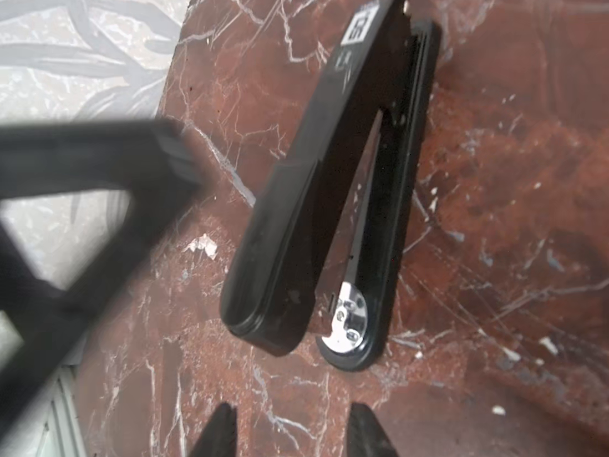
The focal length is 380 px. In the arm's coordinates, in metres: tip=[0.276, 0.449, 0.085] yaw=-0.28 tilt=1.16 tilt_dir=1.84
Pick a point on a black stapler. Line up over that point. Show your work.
Black stapler: pixel (376, 80)
Where the gripper would land: (434, 409)
Gap right in the picture ≈ 0.015 m (measured parallel to the ground, though from here the point appears left of the landing spot)
Gap up in the picture ≈ 0.116 m
Picture right, in the arm's axes = (cos(yaw), sin(yaw)) = (cos(-0.28), sin(-0.28)) = (0.961, -0.276)
Picture up, in the arm's axes = (-sin(yaw), cos(yaw)) = (0.276, 0.961)
Move = gap right · picture right + gap up · picture up = 0.015 · (0.961, -0.276) + 0.116 · (0.276, 0.961) = (0.046, 0.107) m
Target = tip + move = (0.276, 0.449) + (0.046, 0.107) = (0.322, 0.556) m
Distance to move = √(0.046² + 0.107²) = 0.116 m
Lined up to begin with (within 0.02 m)? 0.116 ≥ 0.02, so no
